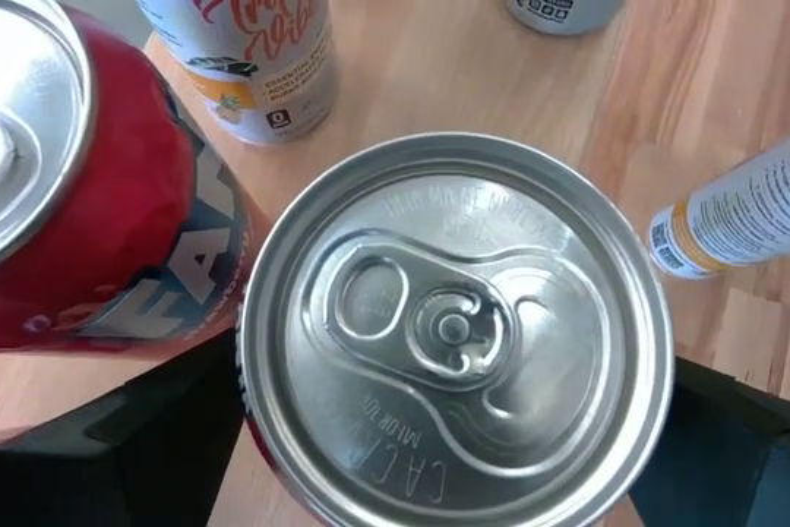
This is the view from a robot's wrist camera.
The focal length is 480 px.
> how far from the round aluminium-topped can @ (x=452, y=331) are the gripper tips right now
0.037 metres
